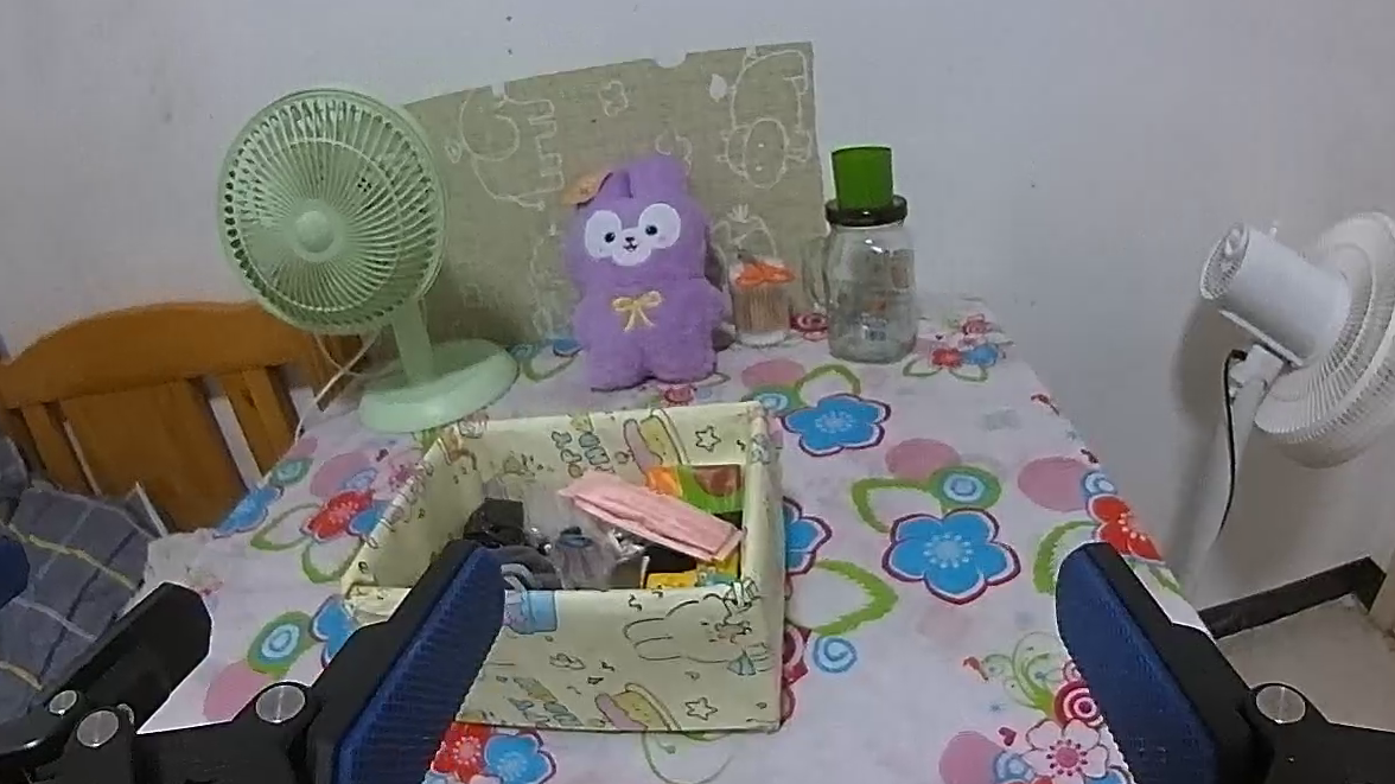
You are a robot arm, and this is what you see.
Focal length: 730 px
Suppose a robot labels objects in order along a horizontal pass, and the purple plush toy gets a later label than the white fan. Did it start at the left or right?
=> right
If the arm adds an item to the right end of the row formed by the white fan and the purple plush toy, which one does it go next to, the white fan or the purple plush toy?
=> the white fan
